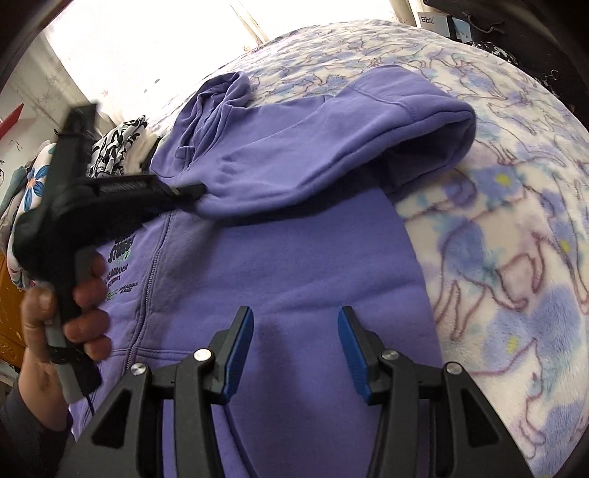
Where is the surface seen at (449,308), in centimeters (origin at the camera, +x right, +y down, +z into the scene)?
(9.1, 3.2, 10.7)

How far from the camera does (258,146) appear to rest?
0.216 metres

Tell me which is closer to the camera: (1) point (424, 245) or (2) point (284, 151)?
(1) point (424, 245)

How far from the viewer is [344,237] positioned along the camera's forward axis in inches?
5.68

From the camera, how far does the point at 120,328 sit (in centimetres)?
20.2

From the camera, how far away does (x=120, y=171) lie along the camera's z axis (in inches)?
14.39

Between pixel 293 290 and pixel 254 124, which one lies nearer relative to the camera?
pixel 293 290

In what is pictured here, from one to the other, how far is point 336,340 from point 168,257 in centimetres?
19.8

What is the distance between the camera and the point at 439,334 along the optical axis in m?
0.103

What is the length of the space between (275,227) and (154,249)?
0.576 ft

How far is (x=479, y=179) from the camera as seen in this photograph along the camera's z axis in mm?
126

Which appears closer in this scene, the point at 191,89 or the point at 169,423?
the point at 169,423

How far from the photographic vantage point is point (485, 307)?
0.313 ft

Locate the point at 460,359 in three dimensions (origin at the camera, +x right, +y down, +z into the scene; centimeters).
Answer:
(9.2, 5.9, 9.0)

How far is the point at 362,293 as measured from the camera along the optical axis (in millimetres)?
121

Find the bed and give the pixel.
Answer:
[516,239]

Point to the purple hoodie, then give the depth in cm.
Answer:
[295, 258], 15.2 cm

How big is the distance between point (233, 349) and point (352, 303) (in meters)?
0.069

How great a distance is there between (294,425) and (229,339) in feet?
0.207
